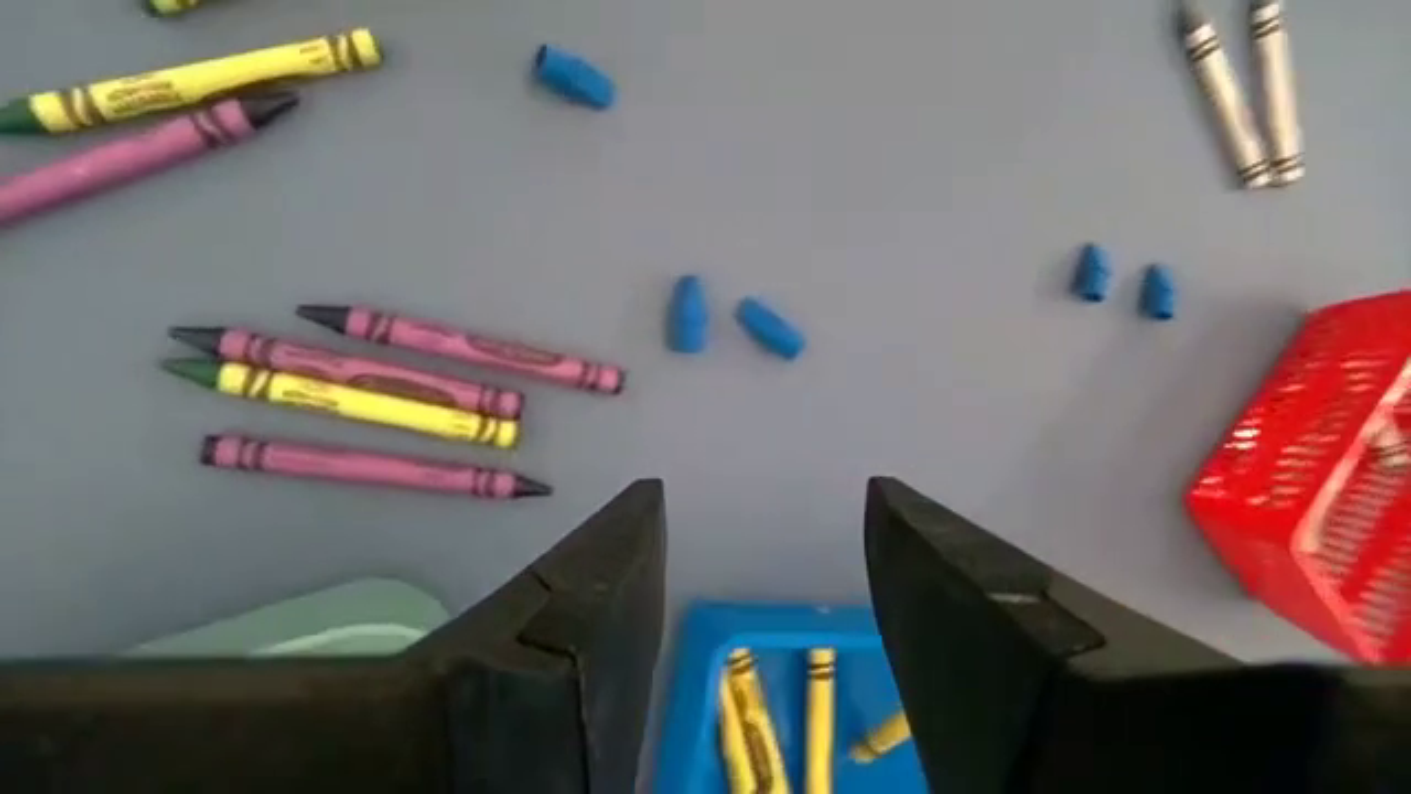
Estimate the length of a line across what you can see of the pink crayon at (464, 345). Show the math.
Physical size: about 9.4 cm
Edge pixels: (298, 308), (625, 382)
Size in pixels = sqrt((625 - 298)^2 + (382 - 308)^2) = 335 px
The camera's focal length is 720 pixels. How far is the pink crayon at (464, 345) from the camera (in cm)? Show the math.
Distance from the camera = focal length * physical size / size in pixels = 720 * 9.4 / 335 = 20.2 cm
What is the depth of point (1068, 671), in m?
0.06
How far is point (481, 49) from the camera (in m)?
0.21
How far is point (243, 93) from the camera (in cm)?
18.7
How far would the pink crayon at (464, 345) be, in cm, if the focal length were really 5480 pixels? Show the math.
Distance from the camera = focal length * physical size / size in pixels = 5480 * 9.4 / 335 = 153.8 cm
